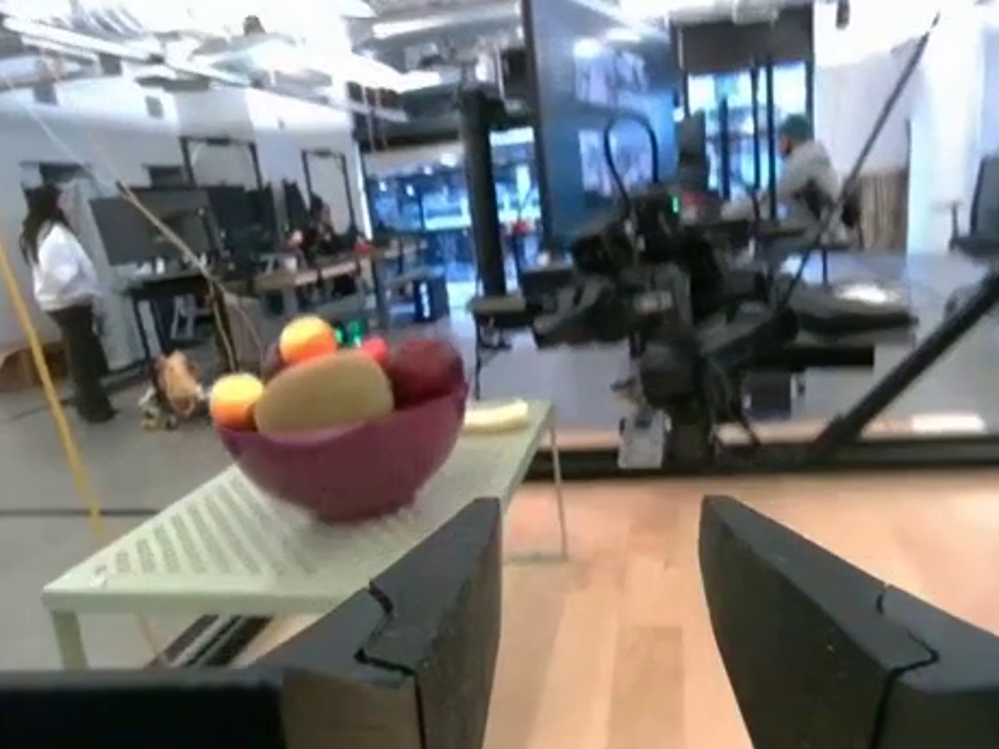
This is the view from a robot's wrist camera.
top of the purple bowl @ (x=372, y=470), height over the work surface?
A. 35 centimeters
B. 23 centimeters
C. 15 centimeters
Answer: B.
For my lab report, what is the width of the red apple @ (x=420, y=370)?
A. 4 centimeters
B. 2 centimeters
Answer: A.
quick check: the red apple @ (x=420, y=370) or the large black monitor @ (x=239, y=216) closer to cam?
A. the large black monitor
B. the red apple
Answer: B.
